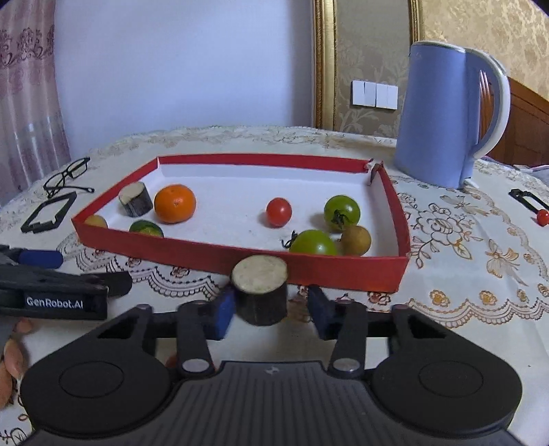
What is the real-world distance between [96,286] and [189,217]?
0.140 meters

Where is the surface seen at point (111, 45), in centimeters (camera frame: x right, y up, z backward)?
(-69.5, 80.0, -74.0)

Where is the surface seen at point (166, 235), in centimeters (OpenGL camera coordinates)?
(-10.4, -0.7, -24.1)

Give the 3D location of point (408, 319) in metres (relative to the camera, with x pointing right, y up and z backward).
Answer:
(0.049, -0.033, -0.078)

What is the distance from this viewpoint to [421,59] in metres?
0.275

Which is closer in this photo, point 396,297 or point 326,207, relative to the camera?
point 396,297

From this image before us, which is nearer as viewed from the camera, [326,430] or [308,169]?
[326,430]

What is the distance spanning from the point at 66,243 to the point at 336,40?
912 mm

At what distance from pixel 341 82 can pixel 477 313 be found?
83.4 centimetres

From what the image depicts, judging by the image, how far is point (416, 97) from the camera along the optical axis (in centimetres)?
31.3

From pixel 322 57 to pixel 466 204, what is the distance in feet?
2.243

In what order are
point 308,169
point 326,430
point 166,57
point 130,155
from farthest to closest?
point 166,57 → point 130,155 → point 308,169 → point 326,430

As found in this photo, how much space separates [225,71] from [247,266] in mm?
924

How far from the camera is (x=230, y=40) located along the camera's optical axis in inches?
30.09

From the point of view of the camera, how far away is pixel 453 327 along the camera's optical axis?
13.8 centimetres

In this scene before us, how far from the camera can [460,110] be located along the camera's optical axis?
27.1 centimetres

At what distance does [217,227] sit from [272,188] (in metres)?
0.096

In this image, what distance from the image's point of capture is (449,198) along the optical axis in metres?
0.299

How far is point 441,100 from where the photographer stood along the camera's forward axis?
0.279m

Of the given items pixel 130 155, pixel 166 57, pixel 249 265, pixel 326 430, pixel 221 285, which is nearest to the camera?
pixel 326 430

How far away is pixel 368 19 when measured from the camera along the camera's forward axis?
61.6cm

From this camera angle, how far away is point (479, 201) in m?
0.296

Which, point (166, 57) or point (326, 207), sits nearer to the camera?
point (326, 207)
